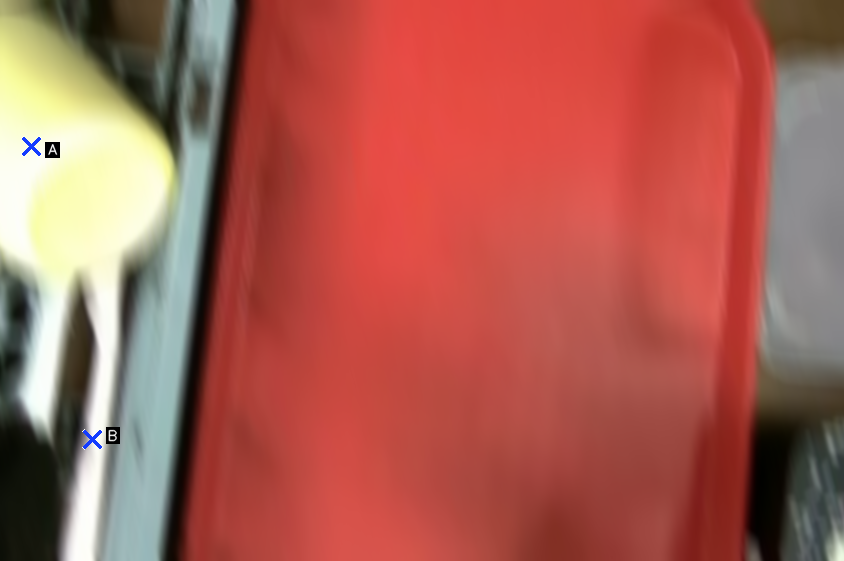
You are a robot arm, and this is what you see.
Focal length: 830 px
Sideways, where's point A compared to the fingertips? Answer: 11.9 cm left or so.
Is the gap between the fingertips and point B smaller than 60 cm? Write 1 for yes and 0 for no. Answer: 1
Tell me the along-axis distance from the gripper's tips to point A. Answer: 14.0 cm.
